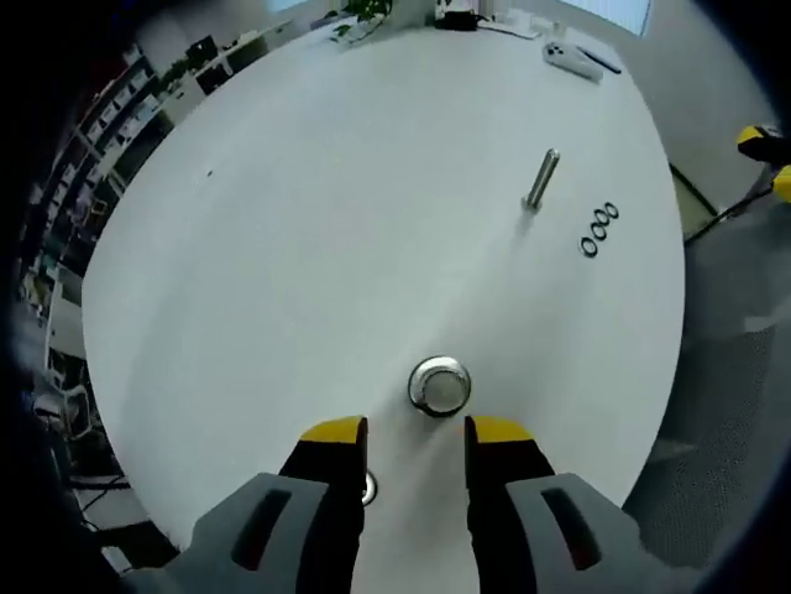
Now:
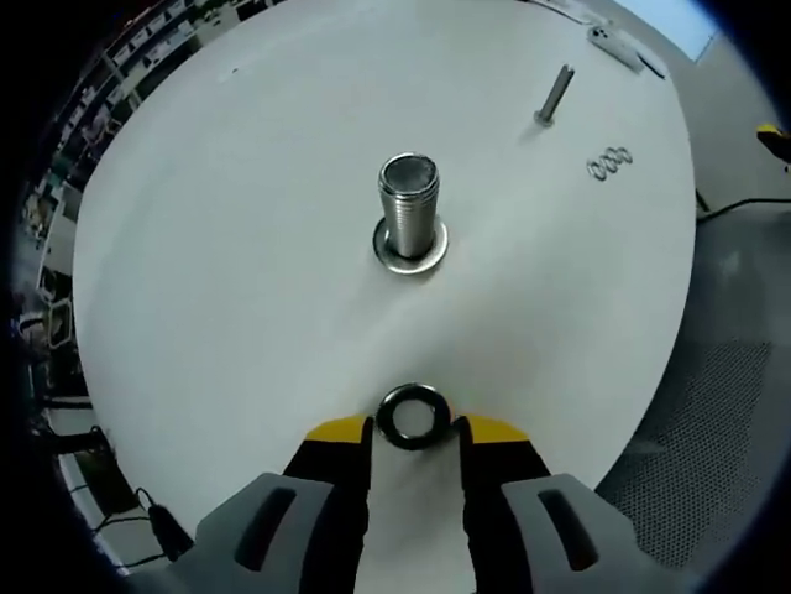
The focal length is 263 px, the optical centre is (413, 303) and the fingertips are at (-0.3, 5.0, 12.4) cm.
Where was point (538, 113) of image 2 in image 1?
[525, 200]
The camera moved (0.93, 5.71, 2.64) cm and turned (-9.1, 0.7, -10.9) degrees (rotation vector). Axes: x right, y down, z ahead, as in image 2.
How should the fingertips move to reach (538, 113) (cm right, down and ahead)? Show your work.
Same point in image 1: (525, 200)
Lens distortion: too large to triangulate
Depth ≈ 15.5 cm
Right of the camera ≈ 10.2 cm
Down from the camera ≈ -15.5 cm
From the fingertips = (right, down, depth) - fingertips = (10.2, -15.5, 15.5) - (-0.3, 5.0, 12.4) = (10.5, -20.5, 3.1) cm
Is that point where the fingertips would close? no
